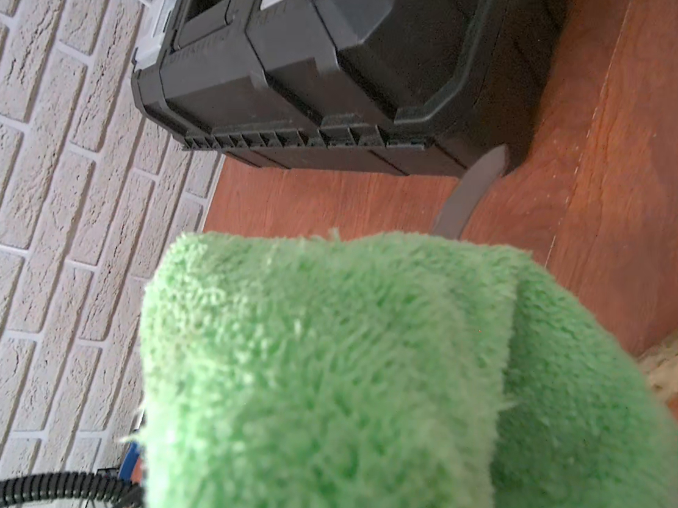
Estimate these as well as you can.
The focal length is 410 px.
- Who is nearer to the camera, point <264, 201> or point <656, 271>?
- Point <656, 271>.
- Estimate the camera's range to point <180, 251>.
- 6.6 cm.
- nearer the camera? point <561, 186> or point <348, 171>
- Point <561, 186>.
